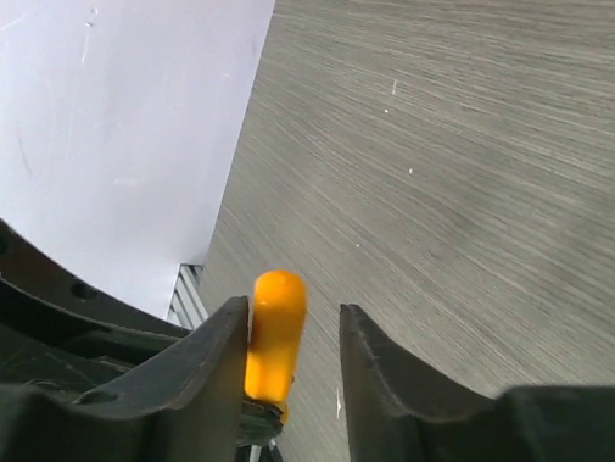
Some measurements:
### What's the depth of the surface at [354, 260] in this frame?
A. 36.6 centimetres
B. 66.7 centimetres
A. 36.6 centimetres

### Find the depth of the surface at [515, 138].
A. 17.1 centimetres
B. 26.0 centimetres
B. 26.0 centimetres

### How far is it from the surface at [147, 140] over to the surface at [542, 452]?
A. 40.1 centimetres
B. 62.1 centimetres
B. 62.1 centimetres

### What depth would a depth sensor at the camera report for the surface at [147, 140]?
A. 59.9 centimetres
B. 100.0 centimetres
C. 35.9 centimetres
A. 59.9 centimetres

